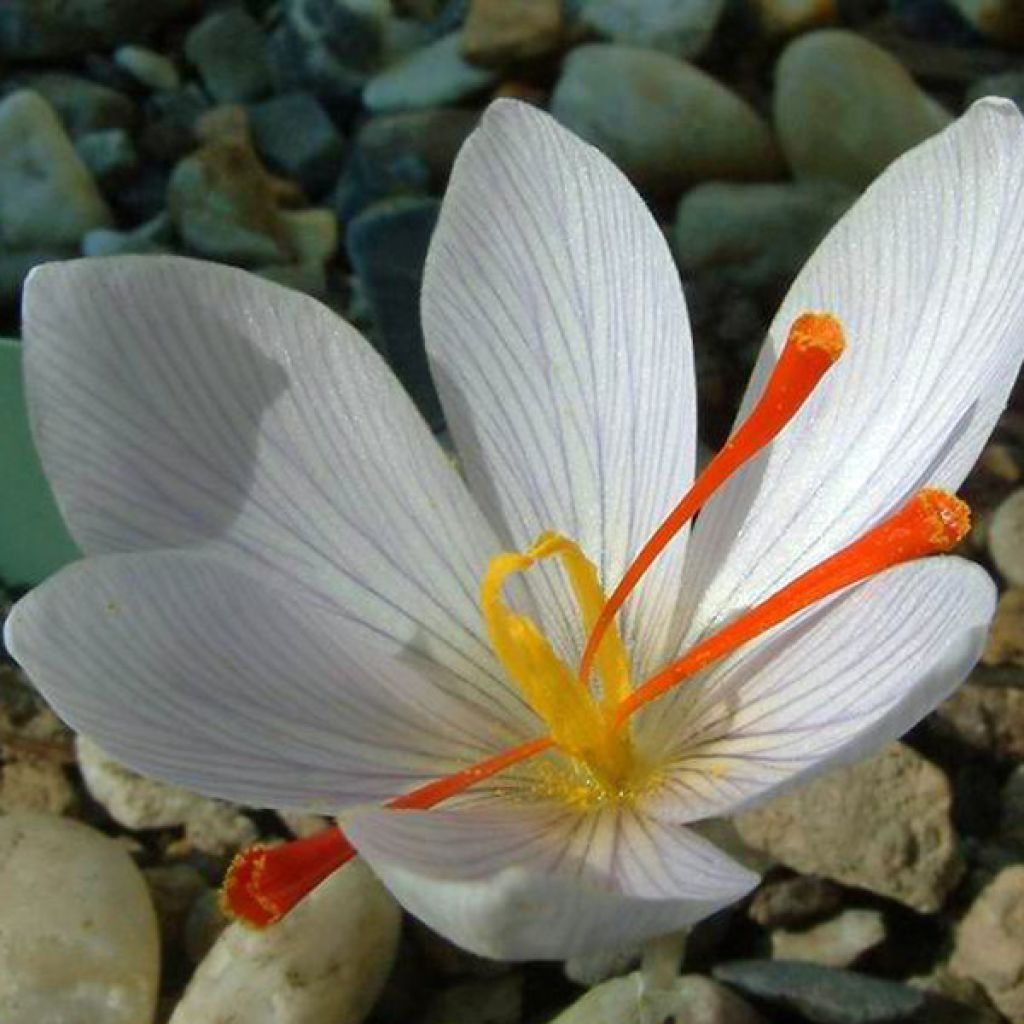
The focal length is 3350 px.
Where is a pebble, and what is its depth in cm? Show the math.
Location: (662, 119)
Opposite edges: (561, 76), (780, 168)
Span in the image = sqrt((780 - 561)**2 + (168 - 76)**2) = 238 px
Real span ~ 2.1 cm
Depth = focal length * real span / span in the image = 3350 * 2.1 / 238 = 29.6 cm
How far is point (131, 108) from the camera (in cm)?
31.7
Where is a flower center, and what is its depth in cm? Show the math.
Location: (562, 684)
Opposite edges: (523, 553), (607, 799)
Span in the image = sqrt((607 - 523)**2 + (799 - 553)**2) = 260 px
Real span ~ 1.6 cm
Depth = focal length * real span / span in the image = 3350 * 1.6 / 260 = 20.6 cm
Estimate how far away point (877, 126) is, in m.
0.299
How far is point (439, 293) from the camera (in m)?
0.218
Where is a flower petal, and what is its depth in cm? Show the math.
Location: (562, 354)
Opposite edges: (505, 100), (640, 670)
Span in the image = sqrt((640 - 505)**2 + (670 - 100)**2) = 586 px
Real span ~ 3.8 cm
Depth = focal length * real span / span in the image = 3350 * 3.8 / 586 = 21.7 cm
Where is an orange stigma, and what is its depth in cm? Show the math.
Location: (736, 452)
Opposite edges: (580, 679), (835, 320)
Span in the image = sqrt((835 - 580)**2 + (679 - 320)**2) = 440 px
Real span ~ 2.7 cm
Depth = focal length * real span / span in the image = 3350 * 2.7 / 440 = 20.6 cm
